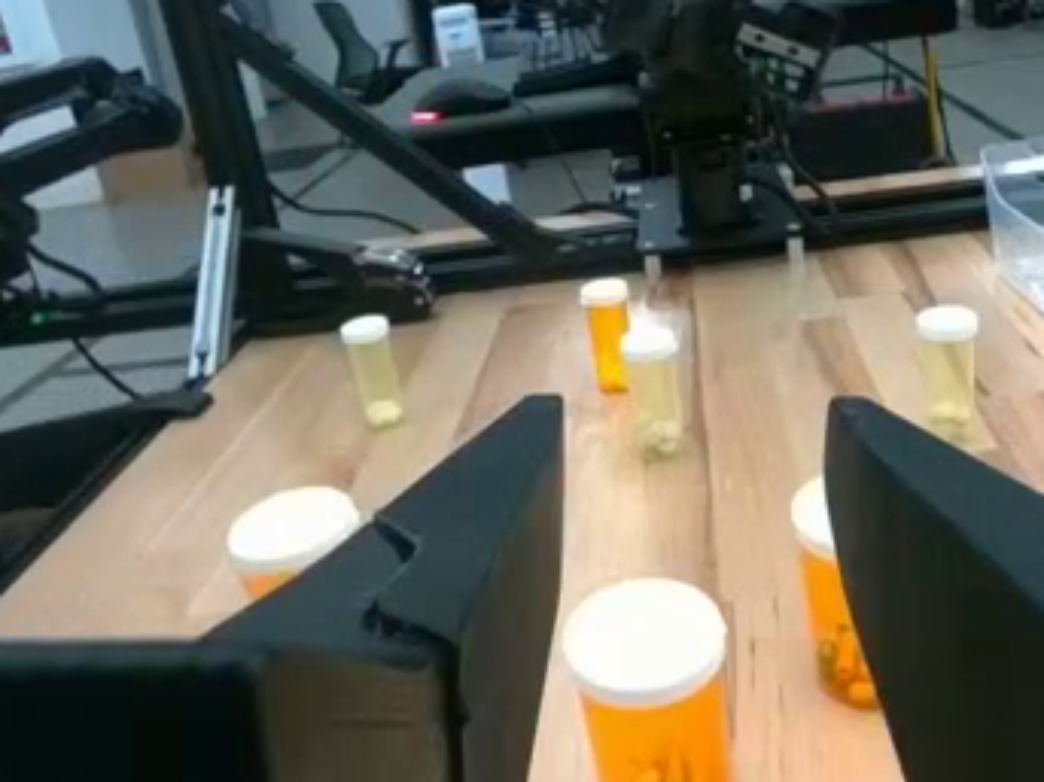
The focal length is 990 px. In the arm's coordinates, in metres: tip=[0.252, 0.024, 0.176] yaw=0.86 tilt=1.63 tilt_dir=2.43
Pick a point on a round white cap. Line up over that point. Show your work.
Round white cap: pixel (957, 330)
Spot straight below the gripper: below the picture
Offset right in the picture ≈ 0.124 m
Offset up in the picture ≈ 0.317 m
Picture right, in the arm's axes = (cos(yaw), sin(yaw)) = (cos(0.86), sin(0.86)) = (0.652, 0.758)
Picture up, in the arm's axes = (-sin(yaw), cos(yaw)) = (-0.758, 0.652)
Move = offset right × picture right + offset up × picture up = 0.124 × (0.652, 0.758) + 0.317 × (-0.758, 0.652) = (-0.159, 0.301) m
New position = tip + move = (0.252, 0.024) + (-0.159, 0.301) = (0.093, 0.325) m
Length of the move = √((-0.159)² + 0.301²) = 0.340 m
Lined up before the move (within 0.02 m)? 0.340 ≥ 0.02, so no
